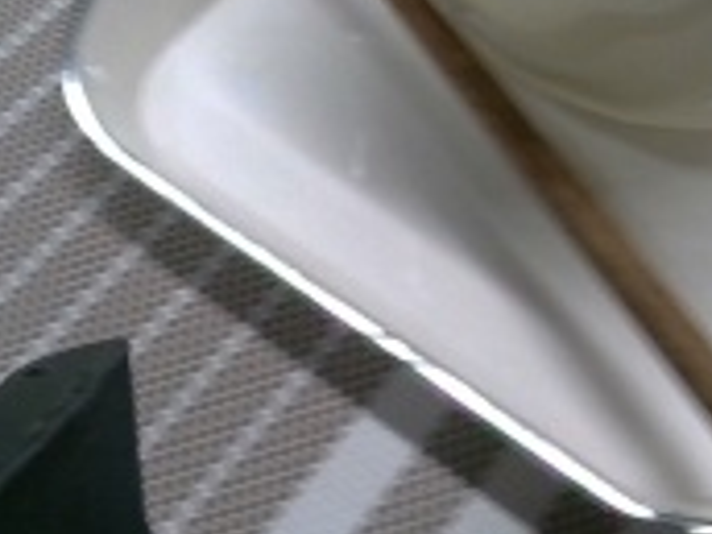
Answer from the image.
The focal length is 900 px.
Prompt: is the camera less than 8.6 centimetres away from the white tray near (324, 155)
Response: no

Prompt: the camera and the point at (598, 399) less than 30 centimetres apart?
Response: yes

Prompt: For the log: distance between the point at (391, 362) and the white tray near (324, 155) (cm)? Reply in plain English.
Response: Close to 4.2 centimetres.

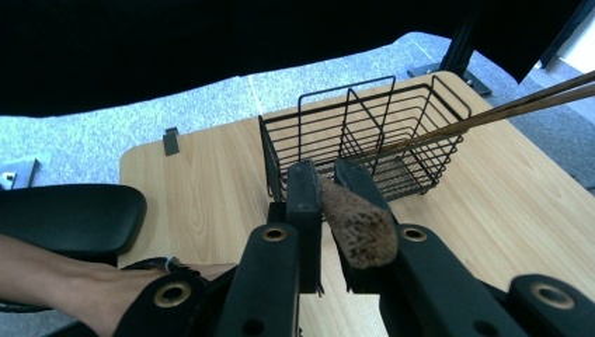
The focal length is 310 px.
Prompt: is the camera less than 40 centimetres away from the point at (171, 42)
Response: no

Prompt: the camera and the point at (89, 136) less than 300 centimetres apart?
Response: yes

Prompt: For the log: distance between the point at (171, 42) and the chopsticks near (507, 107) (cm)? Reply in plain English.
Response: Close to 112.3 centimetres.

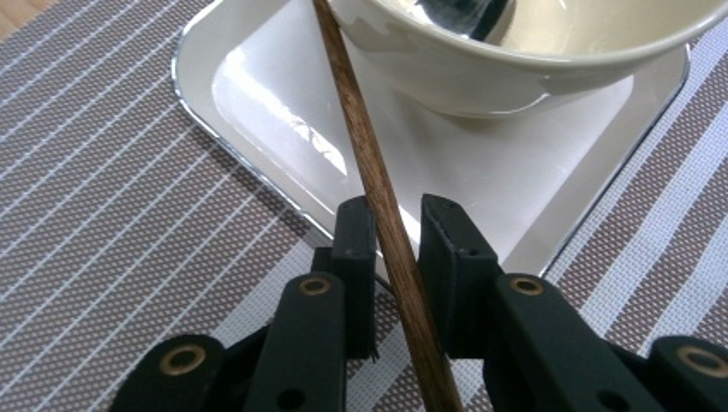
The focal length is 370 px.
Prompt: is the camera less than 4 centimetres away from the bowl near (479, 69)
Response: no

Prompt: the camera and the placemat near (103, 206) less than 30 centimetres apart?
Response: yes

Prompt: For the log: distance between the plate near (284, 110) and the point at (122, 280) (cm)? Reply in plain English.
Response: Close to 8.6 centimetres.

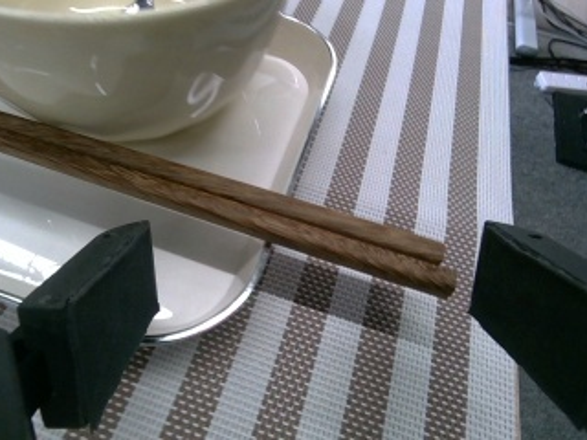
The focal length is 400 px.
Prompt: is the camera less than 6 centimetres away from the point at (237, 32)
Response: no

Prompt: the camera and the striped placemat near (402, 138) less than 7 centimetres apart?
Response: no

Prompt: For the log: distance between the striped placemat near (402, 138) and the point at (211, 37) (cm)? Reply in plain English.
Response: Close to 9.9 centimetres.

